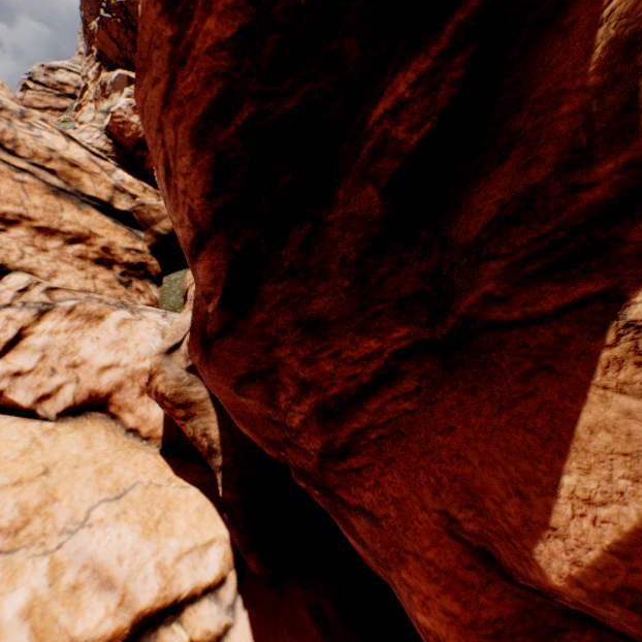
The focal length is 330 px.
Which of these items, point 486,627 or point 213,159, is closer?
point 486,627

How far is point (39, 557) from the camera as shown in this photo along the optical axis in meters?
6.68

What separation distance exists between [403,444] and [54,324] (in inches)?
515

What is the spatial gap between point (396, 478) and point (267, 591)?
5.53m

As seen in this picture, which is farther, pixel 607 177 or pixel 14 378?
pixel 14 378

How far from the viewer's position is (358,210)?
3.45m

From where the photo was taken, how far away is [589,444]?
75.3 inches

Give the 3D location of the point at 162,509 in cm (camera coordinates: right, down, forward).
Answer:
(-372, 443, 780)

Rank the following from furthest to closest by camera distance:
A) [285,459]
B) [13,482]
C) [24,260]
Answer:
[24,260] → [13,482] → [285,459]

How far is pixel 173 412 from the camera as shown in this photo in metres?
8.50

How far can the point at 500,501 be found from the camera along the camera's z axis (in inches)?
92.3

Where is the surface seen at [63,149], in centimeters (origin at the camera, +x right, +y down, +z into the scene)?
(-1407, -939, 1809)

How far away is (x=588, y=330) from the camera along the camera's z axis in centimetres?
205

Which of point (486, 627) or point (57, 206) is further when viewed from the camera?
point (57, 206)

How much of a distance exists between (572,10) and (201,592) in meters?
9.57

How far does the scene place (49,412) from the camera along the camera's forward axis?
10.3m

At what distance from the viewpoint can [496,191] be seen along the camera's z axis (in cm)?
237

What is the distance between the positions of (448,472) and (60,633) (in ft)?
25.2

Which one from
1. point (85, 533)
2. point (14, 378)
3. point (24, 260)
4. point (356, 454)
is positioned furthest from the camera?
point (24, 260)

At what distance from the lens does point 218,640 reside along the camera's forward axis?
6.30 m

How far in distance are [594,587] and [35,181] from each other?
21857mm

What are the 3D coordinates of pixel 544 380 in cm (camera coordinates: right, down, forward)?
(152, 40, 223)

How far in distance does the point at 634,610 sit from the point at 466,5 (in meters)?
3.87
